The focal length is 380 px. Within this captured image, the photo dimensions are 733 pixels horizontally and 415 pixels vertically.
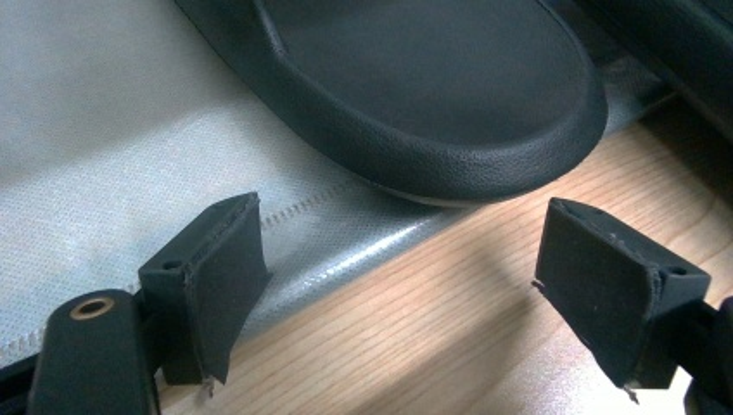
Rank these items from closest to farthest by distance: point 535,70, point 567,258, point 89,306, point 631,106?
point 89,306
point 567,258
point 535,70
point 631,106

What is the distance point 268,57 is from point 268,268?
2.33 inches

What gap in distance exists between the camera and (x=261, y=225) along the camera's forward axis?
0.111 m

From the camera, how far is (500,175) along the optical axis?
0.089 metres

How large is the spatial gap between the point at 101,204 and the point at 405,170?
9.5 centimetres

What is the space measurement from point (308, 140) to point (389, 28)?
1.77 inches

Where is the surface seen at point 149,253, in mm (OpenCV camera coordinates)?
(-62, 13, 107)

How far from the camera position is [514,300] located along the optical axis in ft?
0.347

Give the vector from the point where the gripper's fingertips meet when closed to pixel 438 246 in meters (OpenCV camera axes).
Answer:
(0.012, 0.004, 0.000)

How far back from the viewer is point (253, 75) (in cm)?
11.0

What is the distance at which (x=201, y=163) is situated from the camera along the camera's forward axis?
0.123 metres

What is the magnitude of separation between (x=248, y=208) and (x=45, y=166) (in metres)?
0.090

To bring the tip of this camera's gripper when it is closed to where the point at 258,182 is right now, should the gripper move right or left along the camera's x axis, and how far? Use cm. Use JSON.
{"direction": "left", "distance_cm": 4.4}

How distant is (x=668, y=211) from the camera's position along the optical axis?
0.122m

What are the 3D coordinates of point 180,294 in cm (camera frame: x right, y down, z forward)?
(-3.0, 1.4, 6.0)

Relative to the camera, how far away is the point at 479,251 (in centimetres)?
11.3

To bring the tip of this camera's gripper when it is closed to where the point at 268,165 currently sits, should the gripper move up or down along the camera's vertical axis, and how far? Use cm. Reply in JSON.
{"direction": "up", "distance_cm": 2.2}

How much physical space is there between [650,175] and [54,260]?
7.48 inches

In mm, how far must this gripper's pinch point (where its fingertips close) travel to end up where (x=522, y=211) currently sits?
42

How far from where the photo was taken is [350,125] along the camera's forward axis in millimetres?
94

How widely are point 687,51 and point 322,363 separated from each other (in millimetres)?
136

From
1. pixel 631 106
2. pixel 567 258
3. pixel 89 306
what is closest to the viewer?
pixel 89 306

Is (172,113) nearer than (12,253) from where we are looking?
No

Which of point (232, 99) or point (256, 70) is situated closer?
point (256, 70)

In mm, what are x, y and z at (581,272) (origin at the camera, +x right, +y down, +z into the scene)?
(45, 14, 79)

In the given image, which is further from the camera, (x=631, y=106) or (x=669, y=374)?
(x=631, y=106)

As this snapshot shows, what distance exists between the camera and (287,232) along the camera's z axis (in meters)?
0.110
